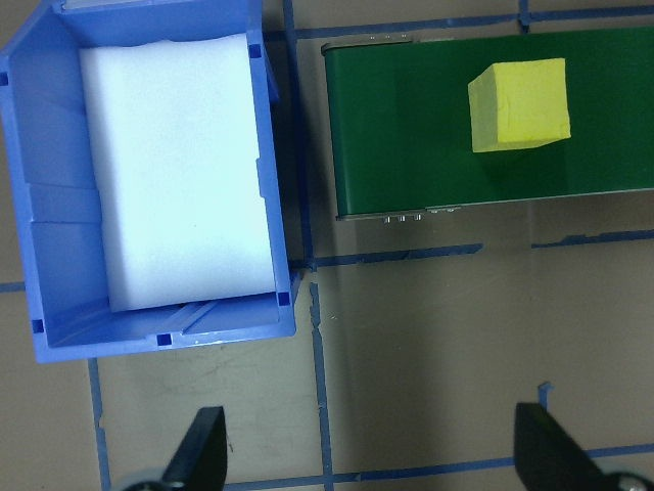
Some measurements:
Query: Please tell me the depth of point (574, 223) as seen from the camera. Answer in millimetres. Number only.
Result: 500
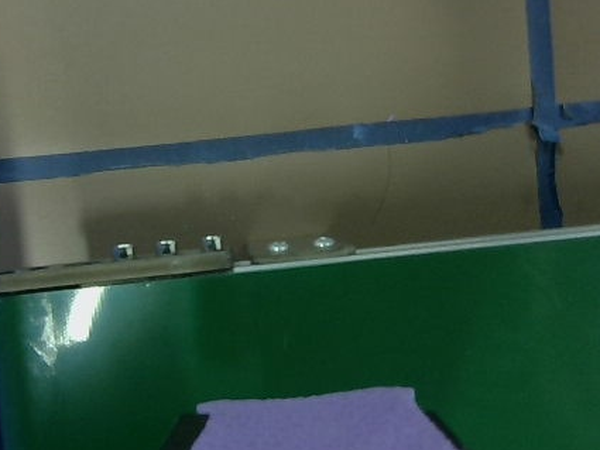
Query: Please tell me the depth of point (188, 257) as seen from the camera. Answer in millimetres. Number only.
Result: 200
